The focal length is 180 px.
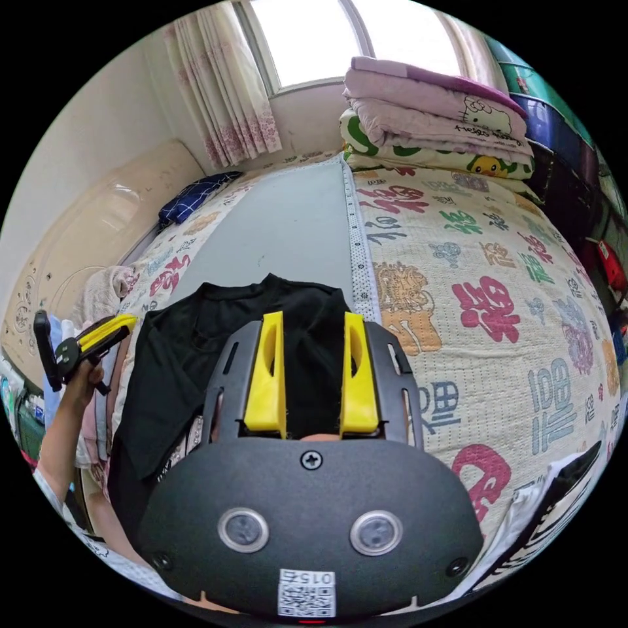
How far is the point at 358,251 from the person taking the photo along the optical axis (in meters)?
0.409

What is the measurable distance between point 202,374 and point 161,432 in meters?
0.165

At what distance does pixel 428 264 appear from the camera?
354 mm

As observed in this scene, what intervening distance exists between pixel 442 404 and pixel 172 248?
117.0 centimetres

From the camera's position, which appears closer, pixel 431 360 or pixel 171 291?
pixel 431 360

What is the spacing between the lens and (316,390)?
25.5cm

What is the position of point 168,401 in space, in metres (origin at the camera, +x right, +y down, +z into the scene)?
(-0.299, 0.172, 0.296)

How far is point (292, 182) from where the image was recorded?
81.7cm

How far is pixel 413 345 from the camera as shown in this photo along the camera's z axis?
0.919 ft

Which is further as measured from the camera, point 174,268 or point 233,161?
point 233,161

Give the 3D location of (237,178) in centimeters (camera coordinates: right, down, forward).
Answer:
(-69.8, -133.4, 137.4)

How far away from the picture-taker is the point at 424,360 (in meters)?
0.263

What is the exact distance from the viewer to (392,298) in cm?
33.4

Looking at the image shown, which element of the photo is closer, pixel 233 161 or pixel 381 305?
pixel 381 305

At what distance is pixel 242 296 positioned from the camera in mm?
393

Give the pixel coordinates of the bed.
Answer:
(497, 275)

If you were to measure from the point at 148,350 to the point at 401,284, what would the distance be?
0.651 m

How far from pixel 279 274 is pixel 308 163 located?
1.193 m
